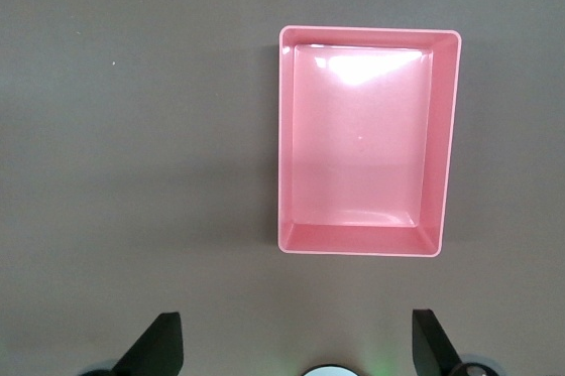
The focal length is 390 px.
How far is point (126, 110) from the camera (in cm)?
63.8
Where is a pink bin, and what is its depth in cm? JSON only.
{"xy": [361, 133], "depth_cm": 64.0}
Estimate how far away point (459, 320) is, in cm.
71.1
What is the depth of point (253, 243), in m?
0.685
